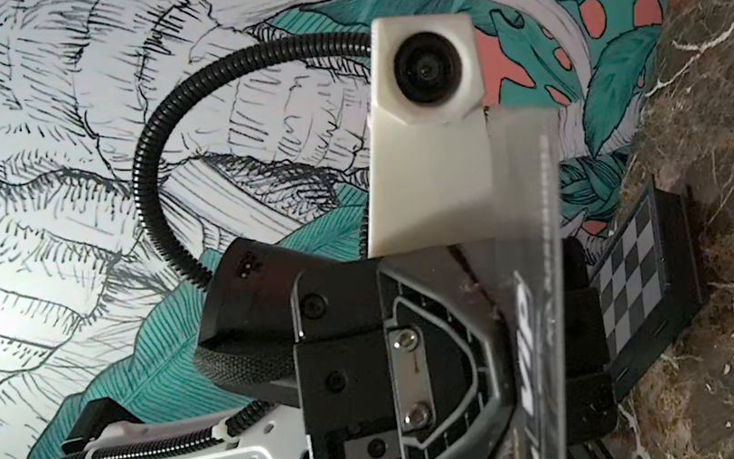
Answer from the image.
Judge whether the point at column 1, row 127 lies more than 37 cm away from the camera.
Answer:
yes
What's the distance from my viewpoint to the point at column 401, row 160? Round it.
Answer:
20 cm
What's the as-the-crow-flies distance from the point at column 39, row 247 to the point at column 297, row 154? Round it.
Answer:
27 cm
How far away does the point at column 378, row 290 sit from the point where this was shot? Round it.
Answer:
20 cm
am i right that the point at column 390, row 243 is further from camera than the point at column 297, row 154
Answer:
no
